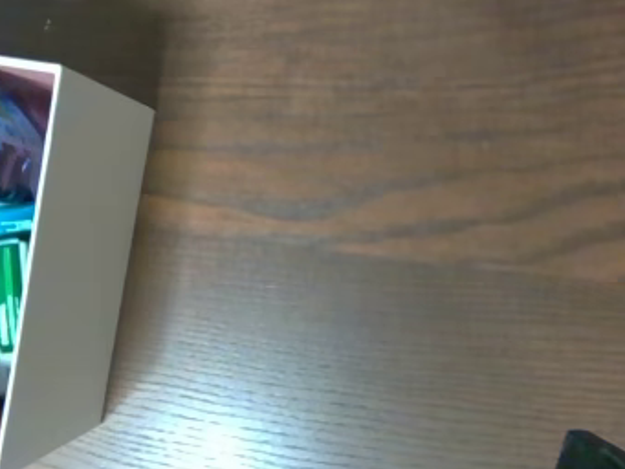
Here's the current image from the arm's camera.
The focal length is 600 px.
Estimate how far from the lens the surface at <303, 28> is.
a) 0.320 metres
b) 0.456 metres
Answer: a
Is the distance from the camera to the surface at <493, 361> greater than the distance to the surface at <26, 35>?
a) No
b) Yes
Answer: a
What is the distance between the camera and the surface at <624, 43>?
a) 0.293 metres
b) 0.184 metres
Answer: a
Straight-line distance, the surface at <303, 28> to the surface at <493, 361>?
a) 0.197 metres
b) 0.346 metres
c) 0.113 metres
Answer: a
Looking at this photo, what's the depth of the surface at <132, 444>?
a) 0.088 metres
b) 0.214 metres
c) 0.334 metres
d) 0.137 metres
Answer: c
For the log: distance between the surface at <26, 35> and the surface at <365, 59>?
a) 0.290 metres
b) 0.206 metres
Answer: b
